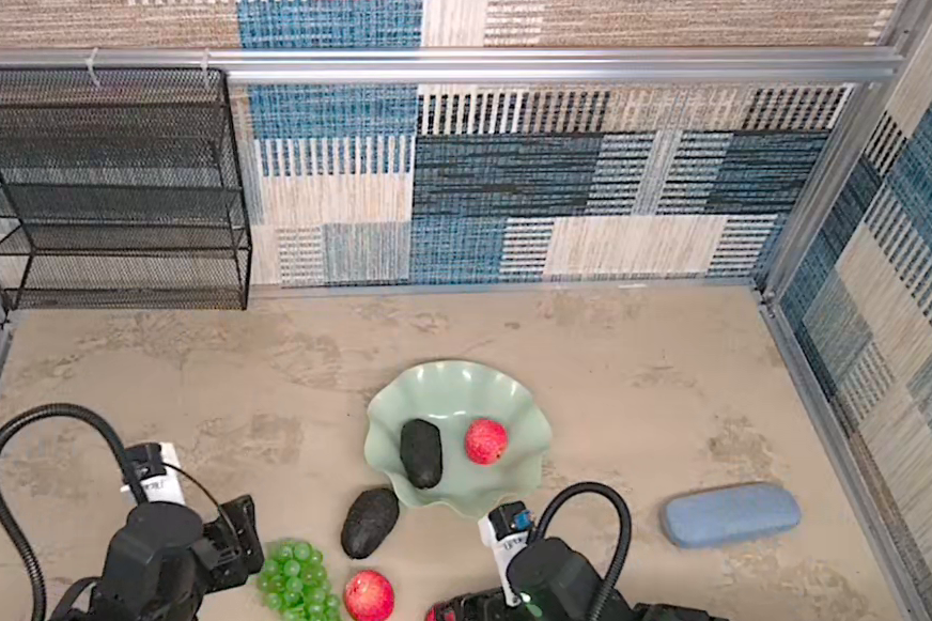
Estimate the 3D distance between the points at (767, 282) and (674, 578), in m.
0.545
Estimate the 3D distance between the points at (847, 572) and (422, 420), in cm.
52.3
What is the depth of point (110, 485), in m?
1.034
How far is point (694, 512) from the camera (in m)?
0.975
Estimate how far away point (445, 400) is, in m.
1.070
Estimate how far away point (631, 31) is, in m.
0.964
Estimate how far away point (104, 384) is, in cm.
114.9
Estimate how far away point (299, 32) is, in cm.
95.3
